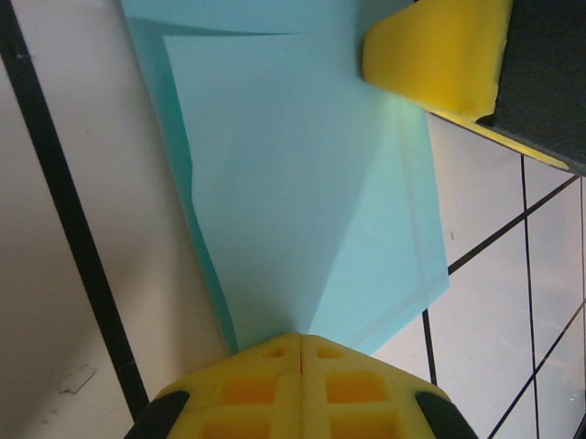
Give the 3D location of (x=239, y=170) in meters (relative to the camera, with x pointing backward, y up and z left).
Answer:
(-0.085, 0.012, 0.012)

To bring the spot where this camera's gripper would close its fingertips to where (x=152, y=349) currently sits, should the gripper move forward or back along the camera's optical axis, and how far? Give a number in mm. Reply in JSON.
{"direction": "back", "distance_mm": 19}

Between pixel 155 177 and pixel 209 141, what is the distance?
0.015m

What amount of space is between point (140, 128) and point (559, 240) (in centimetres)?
25.9

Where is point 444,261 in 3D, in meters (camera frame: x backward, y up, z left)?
(-0.144, -0.016, -0.061)

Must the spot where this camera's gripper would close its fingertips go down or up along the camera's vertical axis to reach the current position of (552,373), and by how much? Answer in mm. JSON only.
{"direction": "down", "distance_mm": 66}

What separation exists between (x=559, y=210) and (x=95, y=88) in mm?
262

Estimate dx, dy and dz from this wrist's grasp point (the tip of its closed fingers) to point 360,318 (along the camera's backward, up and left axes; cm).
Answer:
(-2.1, 0.3, -2.0)

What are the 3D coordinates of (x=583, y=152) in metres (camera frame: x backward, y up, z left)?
(-0.082, 0.016, -0.067)

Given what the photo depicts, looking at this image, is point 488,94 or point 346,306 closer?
point 488,94

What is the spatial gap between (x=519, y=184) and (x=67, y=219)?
0.199m

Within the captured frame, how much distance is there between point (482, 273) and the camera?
0.542 ft

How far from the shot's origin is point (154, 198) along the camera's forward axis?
7.3 centimetres

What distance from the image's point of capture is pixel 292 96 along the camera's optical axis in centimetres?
9.3

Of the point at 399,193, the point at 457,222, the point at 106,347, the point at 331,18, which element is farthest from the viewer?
the point at 457,222

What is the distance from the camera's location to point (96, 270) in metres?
0.068

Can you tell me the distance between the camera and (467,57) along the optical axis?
82mm

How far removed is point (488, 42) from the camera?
7.9 cm

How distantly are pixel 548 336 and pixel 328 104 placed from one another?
0.741ft

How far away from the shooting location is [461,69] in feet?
0.274

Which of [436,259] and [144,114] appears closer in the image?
[144,114]

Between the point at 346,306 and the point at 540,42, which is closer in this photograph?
the point at 540,42

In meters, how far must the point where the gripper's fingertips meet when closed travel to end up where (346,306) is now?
0.024

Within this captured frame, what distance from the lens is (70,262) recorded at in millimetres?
65

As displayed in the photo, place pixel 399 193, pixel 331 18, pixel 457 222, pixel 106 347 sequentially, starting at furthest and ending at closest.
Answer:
pixel 457 222 > pixel 399 193 > pixel 331 18 > pixel 106 347

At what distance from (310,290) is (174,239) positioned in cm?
4.2

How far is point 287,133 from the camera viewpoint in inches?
3.64
